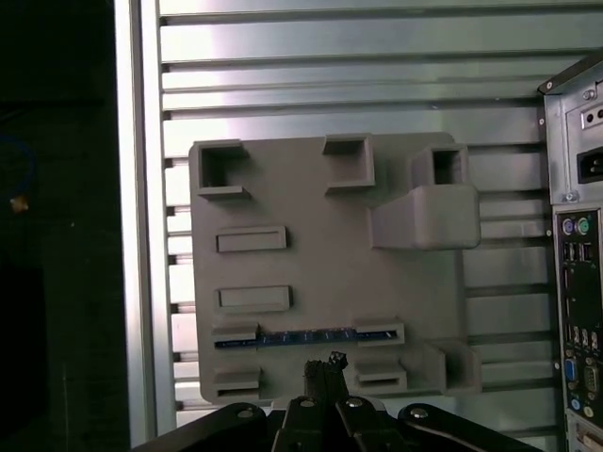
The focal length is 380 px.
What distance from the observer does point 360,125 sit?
1.018 feet

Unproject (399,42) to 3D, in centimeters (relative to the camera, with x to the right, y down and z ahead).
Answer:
(8.3, -15.9, 31.2)

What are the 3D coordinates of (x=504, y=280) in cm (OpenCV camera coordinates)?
(17.1, 4.1, 31.1)

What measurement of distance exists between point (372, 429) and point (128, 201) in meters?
0.273

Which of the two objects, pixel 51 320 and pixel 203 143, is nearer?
pixel 203 143

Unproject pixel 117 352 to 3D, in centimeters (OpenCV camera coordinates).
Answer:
(-54.1, 36.0, 109.6)

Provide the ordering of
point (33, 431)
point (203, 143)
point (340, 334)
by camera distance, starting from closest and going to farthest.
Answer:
point (203, 143) < point (340, 334) < point (33, 431)

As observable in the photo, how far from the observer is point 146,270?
30.7cm

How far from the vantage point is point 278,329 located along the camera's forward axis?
29.8cm

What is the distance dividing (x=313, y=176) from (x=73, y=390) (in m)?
1.164

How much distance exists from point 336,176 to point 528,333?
0.207 meters

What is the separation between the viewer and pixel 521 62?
1.032 feet

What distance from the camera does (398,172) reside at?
30.3cm

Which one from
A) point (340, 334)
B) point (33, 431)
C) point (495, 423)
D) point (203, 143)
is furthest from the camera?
point (33, 431)

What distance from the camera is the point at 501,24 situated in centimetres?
31.5

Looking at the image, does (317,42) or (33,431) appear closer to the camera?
(317,42)

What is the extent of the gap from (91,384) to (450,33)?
1.245 meters

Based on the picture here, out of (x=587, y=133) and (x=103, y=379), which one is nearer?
(x=587, y=133)

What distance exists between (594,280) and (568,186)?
8.0cm

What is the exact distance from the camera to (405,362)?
0.985ft

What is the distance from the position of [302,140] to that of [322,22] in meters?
0.104

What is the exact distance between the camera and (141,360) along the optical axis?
0.302 m

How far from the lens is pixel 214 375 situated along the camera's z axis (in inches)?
11.63
